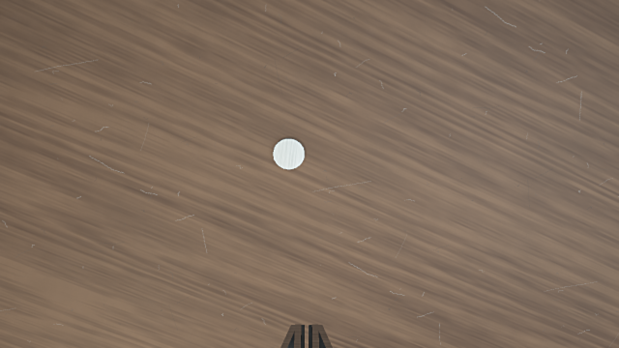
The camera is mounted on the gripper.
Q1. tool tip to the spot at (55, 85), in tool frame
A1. left 184 mm; up 36 mm; forward 233 mm

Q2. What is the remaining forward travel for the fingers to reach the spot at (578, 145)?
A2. ~245 mm

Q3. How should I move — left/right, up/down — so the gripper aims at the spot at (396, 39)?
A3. right 65 mm; up 68 mm

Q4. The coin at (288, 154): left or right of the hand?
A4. left

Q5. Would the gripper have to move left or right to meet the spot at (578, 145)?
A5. right

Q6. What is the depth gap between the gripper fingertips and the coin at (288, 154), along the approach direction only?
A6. ~235 mm

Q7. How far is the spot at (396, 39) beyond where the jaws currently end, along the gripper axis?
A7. ~242 mm

